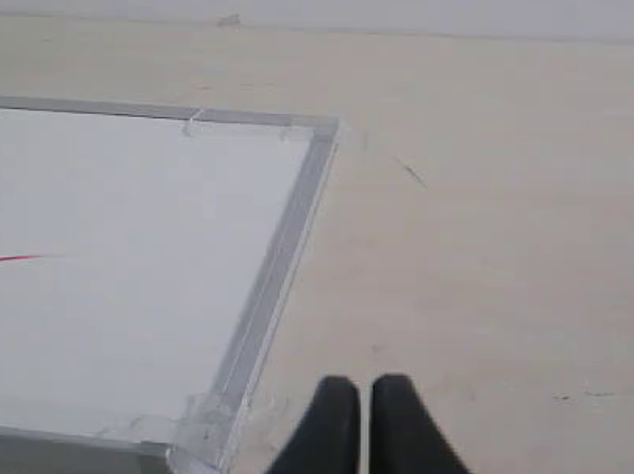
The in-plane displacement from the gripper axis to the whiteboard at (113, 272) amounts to 5.3 inches left and 3.7 inches down.
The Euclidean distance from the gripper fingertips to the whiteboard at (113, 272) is 12.6 inches.
